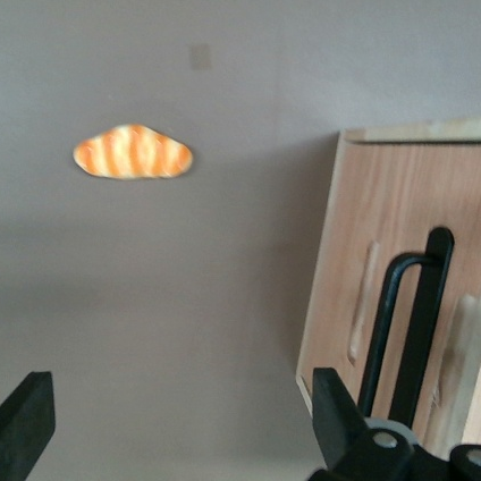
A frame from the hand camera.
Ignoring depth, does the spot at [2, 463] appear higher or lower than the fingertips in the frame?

lower

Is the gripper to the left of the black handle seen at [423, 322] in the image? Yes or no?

yes

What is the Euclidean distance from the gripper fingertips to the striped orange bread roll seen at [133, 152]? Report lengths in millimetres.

371 millimetres

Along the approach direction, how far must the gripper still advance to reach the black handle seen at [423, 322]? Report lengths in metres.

0.139 metres

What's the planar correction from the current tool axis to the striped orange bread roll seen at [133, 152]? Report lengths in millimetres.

left by 77 millimetres, up by 66 millimetres

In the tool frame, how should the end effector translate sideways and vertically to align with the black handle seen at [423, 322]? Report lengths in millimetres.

right by 162 millimetres, down by 47 millimetres

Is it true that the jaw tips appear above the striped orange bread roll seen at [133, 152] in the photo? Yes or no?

no

